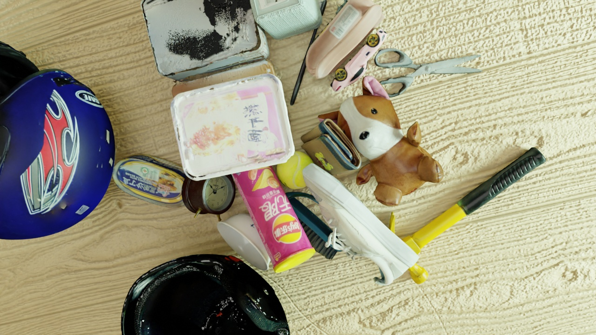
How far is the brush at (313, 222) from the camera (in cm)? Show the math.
Opposite edges: (296, 191), (331, 259)
Actual span across the line of sight ≈ 13.4 cm
Span in the image = √((331 - 296)² + (259 - 191)²) = 76 px
Focal length ≈ 430 px
Distance from the camera = focal length × actual span / span in the image = 430 × 13.4 / 76 = 75.8 cm
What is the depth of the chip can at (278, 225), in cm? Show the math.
Opposite edges: (252, 169), (295, 267)
Actual span across the line of sight ≈ 17.4 cm
Span in the image = √((295 - 252)² + (267 - 169)²) = 107 px
Distance from the camera = focal length × actual span / span in the image = 430 × 17.4 / 107 = 69.9 cm
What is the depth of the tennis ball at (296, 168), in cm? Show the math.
Opposite edges: (296, 150), (295, 189)
Actual span across the line of sight ≈ 6.6 cm
Span in the image = √((296 - 295)² + (189 - 150)²) = 39 px
Distance from the camera = focal length × actual span / span in the image = 430 × 6.6 / 39 = 72.8 cm
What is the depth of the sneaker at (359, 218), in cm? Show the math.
Opposite edges: (302, 171), (408, 269)
Actual span across the line of sight ≈ 23.5 cm
Span in the image = √((408 - 302)² + (269 - 171)²) = 144 px
Distance from the camera = focal length × actual span / span in the image = 430 × 23.5 / 144 = 70.2 cm
